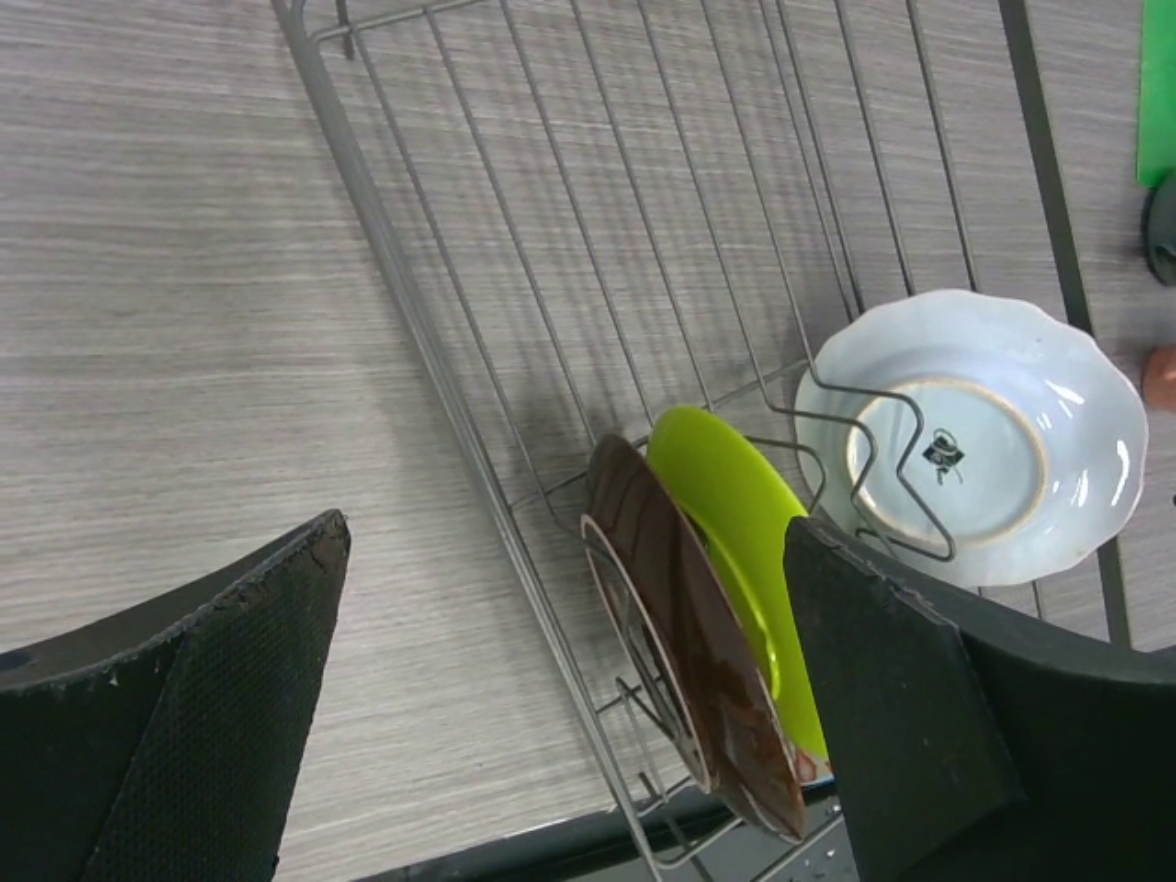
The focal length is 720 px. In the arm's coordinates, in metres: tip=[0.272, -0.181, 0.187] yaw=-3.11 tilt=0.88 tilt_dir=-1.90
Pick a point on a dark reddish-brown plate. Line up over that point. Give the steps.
Dark reddish-brown plate: at (675, 623)
Going straight down, the gripper lands at: (416, 462)
Offset right in the image ≈ 0.056 m
Offset up in the image ≈ -0.042 m
Image right, in the arm's axes = (cos(yaw), sin(yaw)) = (cos(-3.11), sin(-3.11)) = (-1.000, -0.032)
Image up, in the arm's axes = (-sin(yaw), cos(yaw)) = (0.032, -1.000)
Move = offset right · image right + offset up · image up = 0.056 · (-1.000, -0.032) + (-0.042) · (0.032, -1.000) = (-0.057, 0.040) m
Target = tip + move = (0.272, -0.181) + (-0.057, 0.040) = (0.215, -0.141) m
Distance to move = √((-0.057)² + 0.040²) = 0.070 m
Lined up before moving (within 0.02 m)? 0.070 ≥ 0.02, so no
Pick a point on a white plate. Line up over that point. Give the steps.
White plate: at (1031, 445)
Going straight down, the gripper lands at: (416, 462)
Offset right in the image ≈ 0.227 m
Offset up in the image ≈ 0.008 m
Image right, in the arm's axes = (cos(yaw), sin(yaw)) = (cos(-3.11), sin(-3.11)) = (-1.000, -0.032)
Image up, in the arm's axes = (-sin(yaw), cos(yaw)) = (0.032, -1.000)
Move = offset right · image right + offset up · image up = 0.227 · (-1.000, -0.032) + 0.008 · (0.032, -1.000) = (-0.227, -0.015) m
Target = tip + move = (0.272, -0.181) + (-0.227, -0.015) = (0.045, -0.196) m
Distance to move = √((-0.227)² + (-0.015)²) = 0.227 m
Lined up before moving (within 0.02 m)? 0.227 ≥ 0.02, so no
